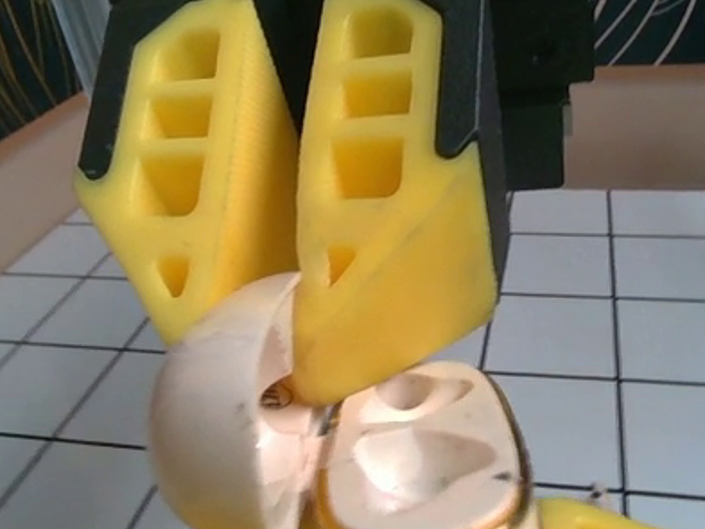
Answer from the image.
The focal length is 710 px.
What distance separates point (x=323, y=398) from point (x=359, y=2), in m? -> 0.063 m.
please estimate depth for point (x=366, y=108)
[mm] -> 107 mm.
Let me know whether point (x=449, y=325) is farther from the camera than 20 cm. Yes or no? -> No.
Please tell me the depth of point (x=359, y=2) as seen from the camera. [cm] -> 11.1 cm.
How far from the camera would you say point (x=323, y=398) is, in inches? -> 3.3 in.
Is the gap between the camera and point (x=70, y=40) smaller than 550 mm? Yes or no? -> No.
